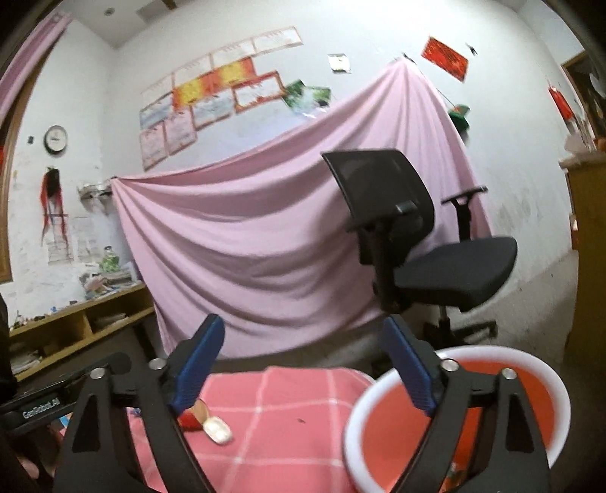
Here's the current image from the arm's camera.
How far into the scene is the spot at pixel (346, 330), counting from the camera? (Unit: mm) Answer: Its depth is about 1012 mm.
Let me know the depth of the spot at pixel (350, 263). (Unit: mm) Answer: Around 1000 mm.
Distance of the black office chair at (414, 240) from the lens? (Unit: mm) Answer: 898 mm.
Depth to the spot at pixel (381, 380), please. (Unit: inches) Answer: I'd say 10.7 in.
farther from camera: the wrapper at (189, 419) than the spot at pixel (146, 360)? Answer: No.
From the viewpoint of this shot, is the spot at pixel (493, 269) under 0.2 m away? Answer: No.
